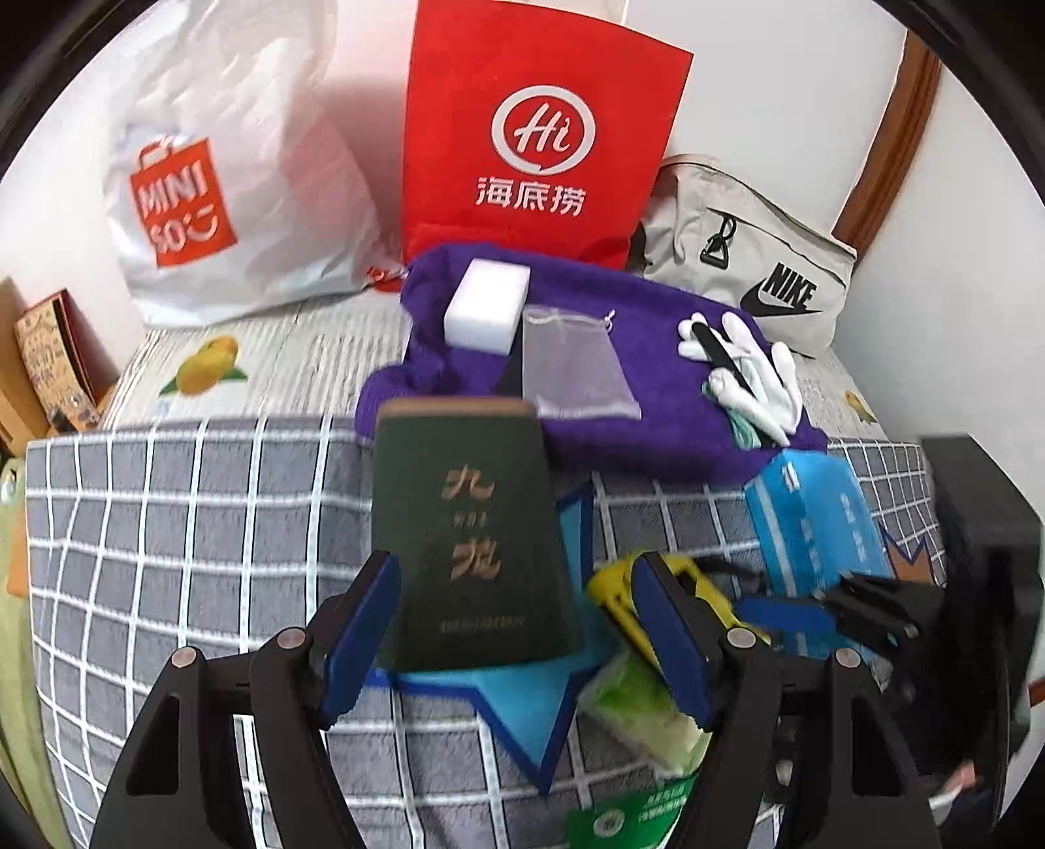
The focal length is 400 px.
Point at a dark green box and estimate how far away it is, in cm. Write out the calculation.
Position in the image: (472, 535)
Edges: (372, 541), (559, 521)
Span in the image = sqrt((559 - 372)^2 + (541 - 521)^2) = 188 px
Physical span ≈ 7.6 cm
Distance from the camera = focal length * physical span / span in the image = 400 * 7.6 / 188 = 16.2 cm
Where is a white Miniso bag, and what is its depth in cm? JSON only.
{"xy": [216, 196], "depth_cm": 16.6}
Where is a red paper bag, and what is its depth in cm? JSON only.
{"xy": [535, 144], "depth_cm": 25.9}
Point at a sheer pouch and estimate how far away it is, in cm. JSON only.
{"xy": [574, 370], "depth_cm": 28.6}
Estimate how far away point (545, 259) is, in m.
0.341
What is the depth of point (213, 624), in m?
0.154
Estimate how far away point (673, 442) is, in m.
0.234
